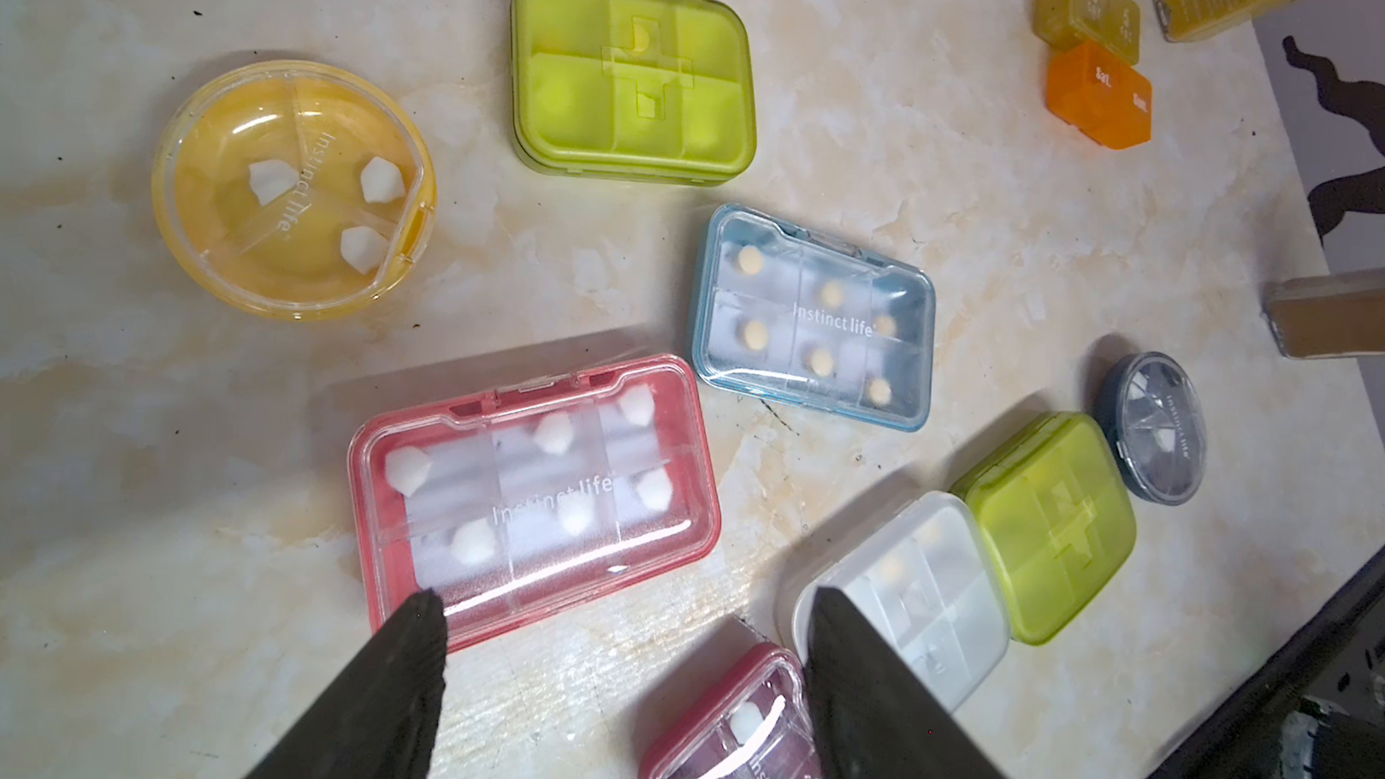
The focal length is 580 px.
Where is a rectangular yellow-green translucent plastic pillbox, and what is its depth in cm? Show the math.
Pixel: (632, 56)
Endpoints: (513, 67), (751, 84)
Size in the image = √((751 - 513)² + (84 - 67)²) = 239 px
Physical size ≈ 9.6 cm
Depth = focal length · physical size / size in the image = 580 · 9.6 / 239 = 23.3 cm
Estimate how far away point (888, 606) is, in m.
0.222
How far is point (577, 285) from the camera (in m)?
0.217
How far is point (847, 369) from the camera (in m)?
0.231
